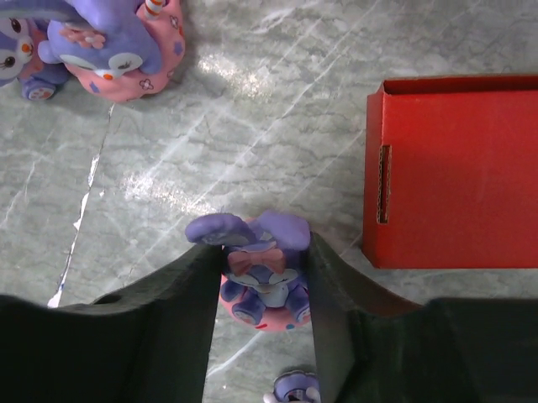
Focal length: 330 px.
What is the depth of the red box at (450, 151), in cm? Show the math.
Real size ≈ 8.4 cm
Endpoints: (450, 77), (450, 268)
Size in pixels = 268 - 77 = 191 px
Distance from the camera = focal length × real size / size in pixels = 330 × 8.4 / 191 = 14.5 cm
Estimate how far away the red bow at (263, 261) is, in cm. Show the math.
Real size ≈ 2.3 cm
Endpoints: (229, 263), (284, 261)
Size in pixels = √((284 - 229)² + (263 - 261)²) = 55 px
Distance from the camera = focal length × real size / size in pixels = 330 × 2.3 / 55 = 13.8 cm
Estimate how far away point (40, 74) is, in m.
0.15
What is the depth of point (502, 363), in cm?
2.9
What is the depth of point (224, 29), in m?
0.16
